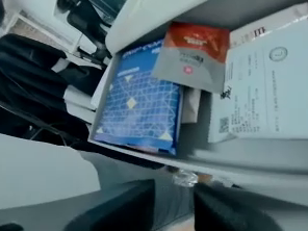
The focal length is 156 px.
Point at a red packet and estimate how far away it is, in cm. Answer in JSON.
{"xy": [193, 55], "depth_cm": 12.8}
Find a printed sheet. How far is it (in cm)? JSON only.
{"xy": [281, 87], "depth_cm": 8.6}
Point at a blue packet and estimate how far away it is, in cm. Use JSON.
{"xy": [141, 96], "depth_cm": 14.6}
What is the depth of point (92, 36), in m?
1.63
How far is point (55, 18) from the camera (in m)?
2.33
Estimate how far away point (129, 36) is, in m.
0.17
